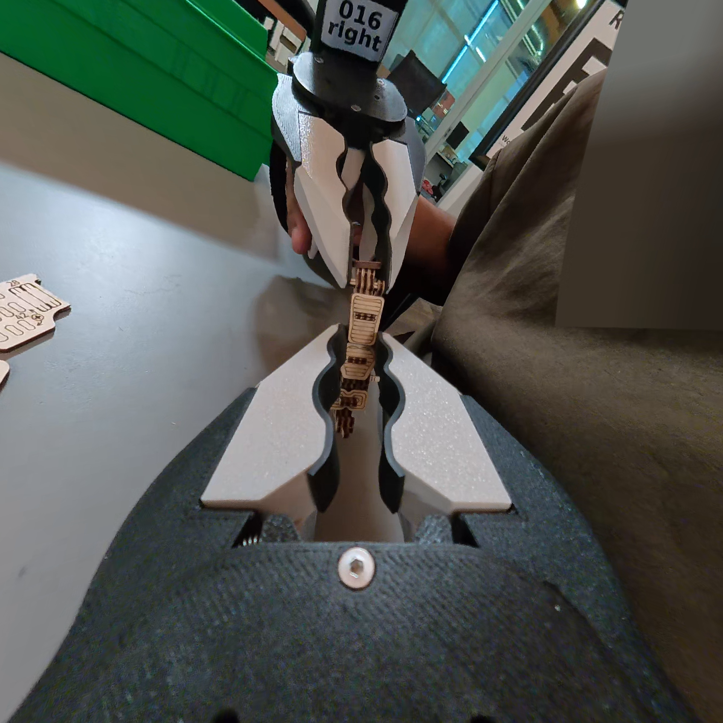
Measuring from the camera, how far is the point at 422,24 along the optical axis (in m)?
3.993

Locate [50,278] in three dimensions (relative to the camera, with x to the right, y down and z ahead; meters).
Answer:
(-0.154, -0.041, 0.150)

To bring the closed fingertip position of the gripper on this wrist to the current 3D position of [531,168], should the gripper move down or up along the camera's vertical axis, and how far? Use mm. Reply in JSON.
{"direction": "up", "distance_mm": 141}

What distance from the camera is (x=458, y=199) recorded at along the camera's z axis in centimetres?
291.0

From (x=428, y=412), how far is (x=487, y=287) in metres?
0.204

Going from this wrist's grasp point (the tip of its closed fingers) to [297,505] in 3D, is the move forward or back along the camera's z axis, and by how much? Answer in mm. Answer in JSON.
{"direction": "back", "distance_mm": 86}

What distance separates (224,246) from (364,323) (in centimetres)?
17.4

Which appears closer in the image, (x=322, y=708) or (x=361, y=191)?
(x=322, y=708)

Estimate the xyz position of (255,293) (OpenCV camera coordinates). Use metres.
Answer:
(-0.083, -0.052, 0.236)

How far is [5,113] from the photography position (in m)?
0.191

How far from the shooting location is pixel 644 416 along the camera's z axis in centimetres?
13.5

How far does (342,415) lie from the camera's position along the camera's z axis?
5.92 inches

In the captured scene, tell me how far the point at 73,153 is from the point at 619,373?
365 millimetres

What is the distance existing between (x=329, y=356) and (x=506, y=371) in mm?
138

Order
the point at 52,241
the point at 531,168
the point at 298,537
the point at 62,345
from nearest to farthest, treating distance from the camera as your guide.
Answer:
1. the point at 298,537
2. the point at 62,345
3. the point at 52,241
4. the point at 531,168

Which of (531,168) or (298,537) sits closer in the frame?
(298,537)

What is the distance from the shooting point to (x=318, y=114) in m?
0.178

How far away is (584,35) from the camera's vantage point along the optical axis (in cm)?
52.3

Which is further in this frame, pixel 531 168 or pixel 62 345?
pixel 531 168

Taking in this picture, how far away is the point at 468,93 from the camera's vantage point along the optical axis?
3.133m

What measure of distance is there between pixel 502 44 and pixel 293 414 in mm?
4318

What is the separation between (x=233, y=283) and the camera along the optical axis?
0.746 ft

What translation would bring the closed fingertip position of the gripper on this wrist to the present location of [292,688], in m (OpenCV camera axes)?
(-0.009, 0.056, -0.114)

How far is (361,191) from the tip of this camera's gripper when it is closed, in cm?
12.4

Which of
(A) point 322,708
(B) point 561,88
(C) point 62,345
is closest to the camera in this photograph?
(A) point 322,708

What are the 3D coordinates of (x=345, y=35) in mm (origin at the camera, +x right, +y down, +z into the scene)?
(-10, -194, 180)

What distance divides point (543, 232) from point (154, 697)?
285 mm
